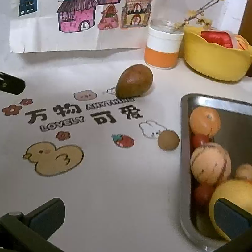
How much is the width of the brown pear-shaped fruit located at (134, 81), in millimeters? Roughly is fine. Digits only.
62

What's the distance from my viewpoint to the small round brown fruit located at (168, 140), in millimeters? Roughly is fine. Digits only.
295

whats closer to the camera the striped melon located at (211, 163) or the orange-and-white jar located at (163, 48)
striped melon

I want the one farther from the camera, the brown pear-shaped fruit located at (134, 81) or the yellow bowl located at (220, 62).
yellow bowl

